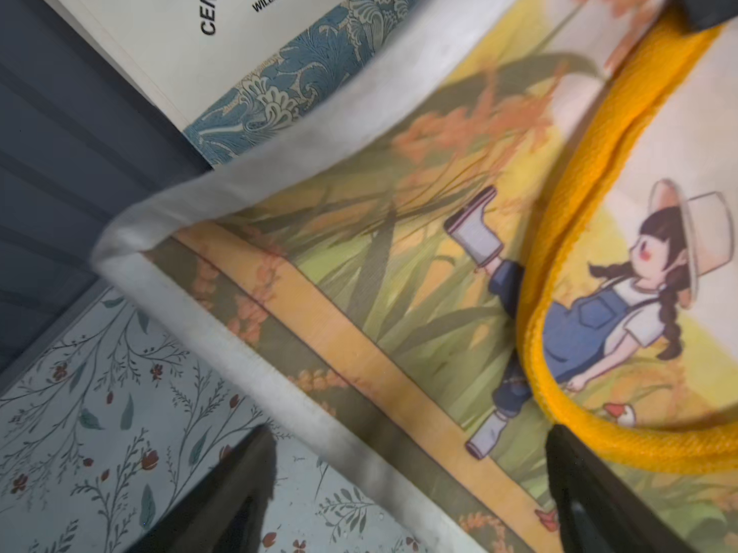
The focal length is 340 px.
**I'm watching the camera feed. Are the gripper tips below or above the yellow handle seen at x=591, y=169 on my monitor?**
below

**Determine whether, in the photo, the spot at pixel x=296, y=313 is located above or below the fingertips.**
above

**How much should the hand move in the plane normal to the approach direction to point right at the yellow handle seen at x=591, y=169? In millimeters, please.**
58 right; 61 up

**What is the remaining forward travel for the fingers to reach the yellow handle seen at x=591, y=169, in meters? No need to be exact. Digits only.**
0.05

